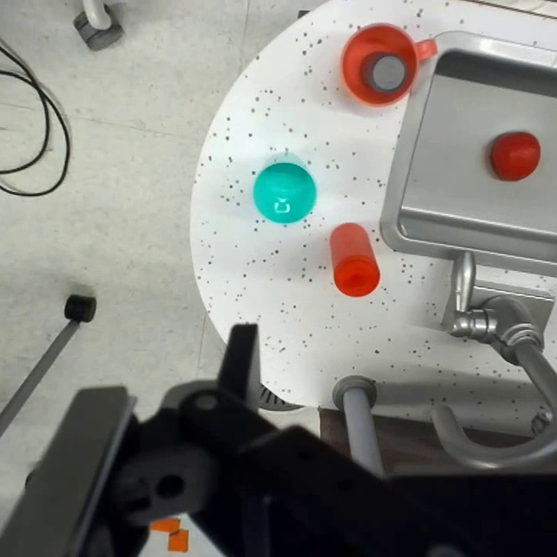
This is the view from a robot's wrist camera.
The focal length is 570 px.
(1) If the orange mug located at x=384, y=51 were shoved sideways into the red ball located at x=514, y=155, which side of the orange mug located at x=384, y=51 would take the hit, right or left, as the camera sees it?
Solution: Right.
(2) To drag a selection box from the center of the red ball located at x=514, y=155 to the center of the orange mug located at x=384, y=51 in top-origin pixel coordinates, would the y displacement be negative or positive?
Solution: Negative.
(3) Suppose a gust pushed the orange mug located at x=384, y=51 leftward in the camera's view. Would that bring it nearer to the red ball located at x=514, y=155 side to side?
Solution: No.
